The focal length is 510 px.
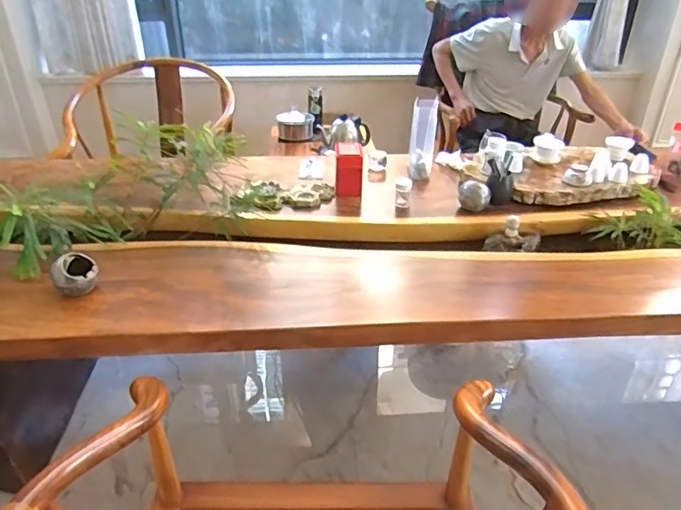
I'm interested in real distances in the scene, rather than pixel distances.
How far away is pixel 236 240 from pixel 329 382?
67.7 cm

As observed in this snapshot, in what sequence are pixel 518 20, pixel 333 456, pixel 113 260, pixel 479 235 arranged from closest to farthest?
1. pixel 113 260
2. pixel 479 235
3. pixel 333 456
4. pixel 518 20

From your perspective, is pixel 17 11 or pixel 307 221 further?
pixel 17 11

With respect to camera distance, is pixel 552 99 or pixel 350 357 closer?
pixel 350 357

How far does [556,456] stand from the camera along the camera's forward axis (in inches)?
62.36

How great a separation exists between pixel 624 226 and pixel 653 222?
7.0 cm

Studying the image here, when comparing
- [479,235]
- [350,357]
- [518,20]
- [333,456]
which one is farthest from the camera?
[518,20]

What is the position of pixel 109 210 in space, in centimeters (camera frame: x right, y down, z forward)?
(-62.6, -12.0, 139.5)

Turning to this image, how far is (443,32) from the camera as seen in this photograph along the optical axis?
2265mm

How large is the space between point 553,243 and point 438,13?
1.399 m

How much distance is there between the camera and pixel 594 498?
149.5cm

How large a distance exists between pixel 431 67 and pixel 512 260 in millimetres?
1333

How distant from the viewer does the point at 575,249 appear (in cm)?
135.2

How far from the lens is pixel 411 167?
1665 mm

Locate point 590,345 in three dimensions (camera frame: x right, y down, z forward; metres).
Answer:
(0.923, 0.335, 1.901)

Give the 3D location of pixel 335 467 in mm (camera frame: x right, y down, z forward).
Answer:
(-15, 631, 1526)

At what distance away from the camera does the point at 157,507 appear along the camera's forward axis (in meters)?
0.916

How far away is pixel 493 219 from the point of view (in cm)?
138.9

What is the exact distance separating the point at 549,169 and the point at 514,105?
27.37 inches

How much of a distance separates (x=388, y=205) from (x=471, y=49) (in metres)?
0.922

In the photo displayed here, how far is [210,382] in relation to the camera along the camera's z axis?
1801 millimetres

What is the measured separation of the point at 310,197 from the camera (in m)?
1.490
